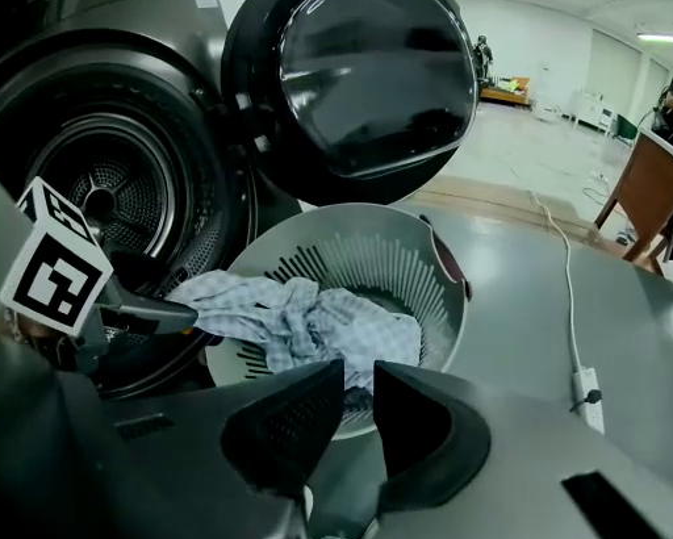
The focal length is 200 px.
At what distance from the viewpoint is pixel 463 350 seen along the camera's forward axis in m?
0.379

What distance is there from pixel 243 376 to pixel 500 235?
0.789 metres

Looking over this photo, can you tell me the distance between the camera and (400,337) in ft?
0.987

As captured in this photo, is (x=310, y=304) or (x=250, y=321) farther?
(x=310, y=304)

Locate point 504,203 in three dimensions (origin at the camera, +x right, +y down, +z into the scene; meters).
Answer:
(0.836, -0.340, 0.762)

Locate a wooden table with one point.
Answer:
[651,197]

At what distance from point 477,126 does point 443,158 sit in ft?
9.432

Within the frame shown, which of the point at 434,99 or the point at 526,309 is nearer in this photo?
the point at 434,99

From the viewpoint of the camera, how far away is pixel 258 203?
1.173 feet

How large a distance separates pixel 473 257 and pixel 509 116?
4.156m

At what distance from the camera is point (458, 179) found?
1010 mm

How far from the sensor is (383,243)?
0.358 m

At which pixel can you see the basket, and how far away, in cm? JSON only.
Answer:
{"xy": [375, 255], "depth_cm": 39.6}

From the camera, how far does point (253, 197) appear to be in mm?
334

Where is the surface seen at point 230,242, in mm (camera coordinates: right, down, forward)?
(-186, -46, 331)

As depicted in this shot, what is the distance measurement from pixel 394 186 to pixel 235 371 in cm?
44.5

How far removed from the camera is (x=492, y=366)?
13.15 inches

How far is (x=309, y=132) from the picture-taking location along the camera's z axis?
22.9 centimetres

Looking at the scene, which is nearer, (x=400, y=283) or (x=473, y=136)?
(x=400, y=283)
